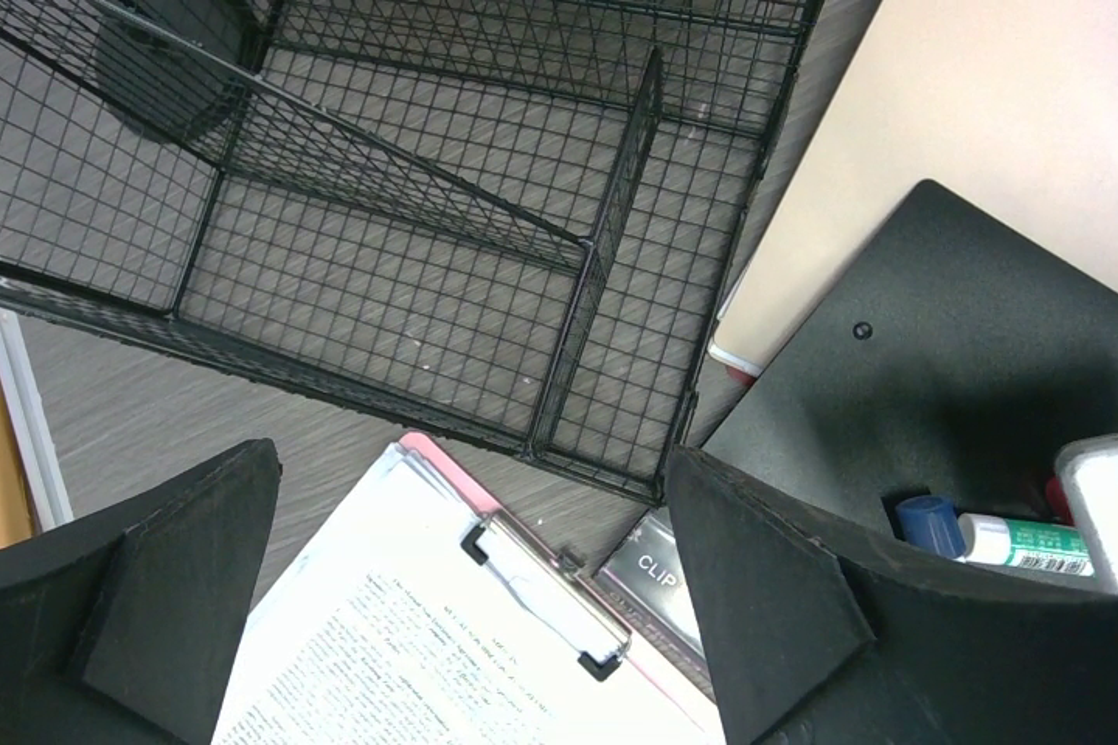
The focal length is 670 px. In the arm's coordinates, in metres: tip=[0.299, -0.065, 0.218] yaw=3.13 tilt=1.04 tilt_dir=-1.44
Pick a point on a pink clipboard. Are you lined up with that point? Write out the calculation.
Pink clipboard: at (648, 660)
Spot straight below the gripper: (551, 466)
Offset right in the image ≈ 0.037 m
Offset up in the image ≈ -0.093 m
Image right, in the arm's axes = (cos(yaw), sin(yaw)) = (cos(3.13), sin(3.13)) = (-1.000, 0.012)
Image up, in the arm's axes = (-sin(yaw), cos(yaw)) = (-0.012, -1.000)
Move = offset right · image right + offset up · image up = 0.037 · (-1.000, 0.012) + (-0.093) · (-0.012, -1.000) = (-0.036, 0.093) m
Target = tip + move = (0.299, -0.065) + (-0.036, 0.093) = (0.263, 0.028) m
Distance to move = √((-0.036)² + 0.093²) = 0.100 m
Lined up (within 0.02 m)? 0.100 ≥ 0.02, so no
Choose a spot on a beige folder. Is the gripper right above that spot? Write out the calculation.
Beige folder: at (986, 101)
Spot straight below the gripper: (551, 466)
Offset right in the image ≈ 0.196 m
Offset up in the image ≈ 0.162 m
Image right, in the arm's axes = (cos(yaw), sin(yaw)) = (cos(3.13), sin(3.13)) = (-1.000, 0.012)
Image up, in the arm's axes = (-sin(yaw), cos(yaw)) = (-0.012, -1.000)
Move = offset right · image right + offset up · image up = 0.196 · (-1.000, 0.012) + 0.162 · (-0.012, -1.000) = (-0.198, -0.160) m
Target = tip + move = (0.299, -0.065) + (-0.198, -0.160) = (0.101, -0.225) m
Distance to move = √((-0.198)² + (-0.160)²) = 0.255 m
Lined up (within 0.02 m)? 0.255 ≥ 0.02, so no
